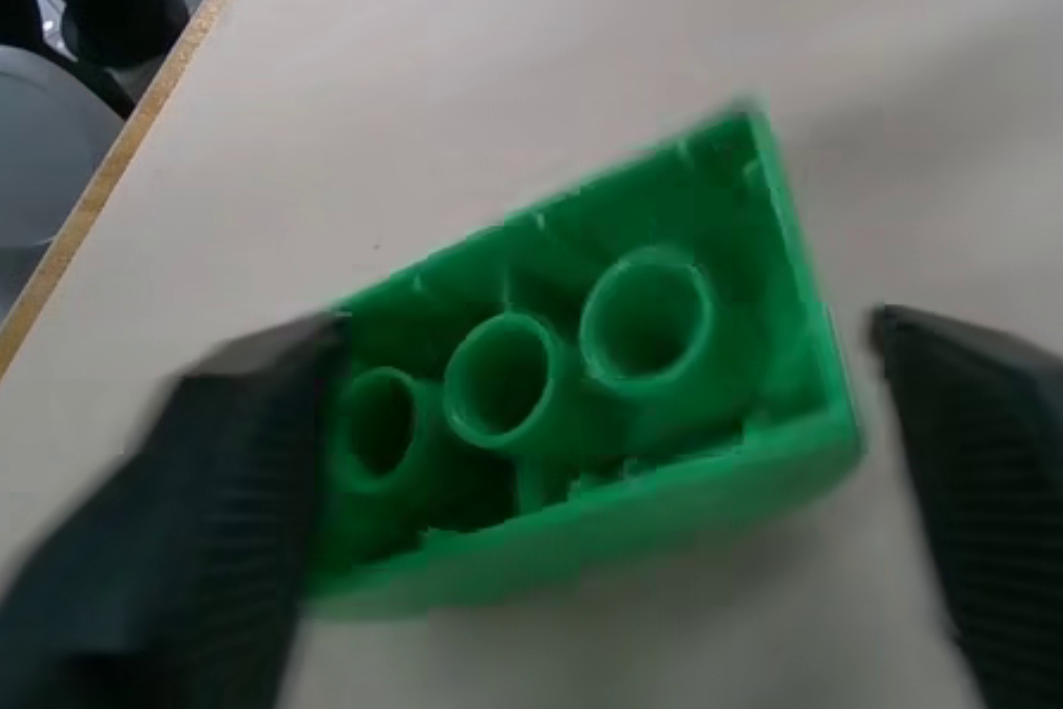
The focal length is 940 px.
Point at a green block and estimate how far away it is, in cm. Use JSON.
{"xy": [605, 381], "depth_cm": 8.5}
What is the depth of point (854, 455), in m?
0.080
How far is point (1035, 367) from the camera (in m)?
0.080
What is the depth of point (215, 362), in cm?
8.9
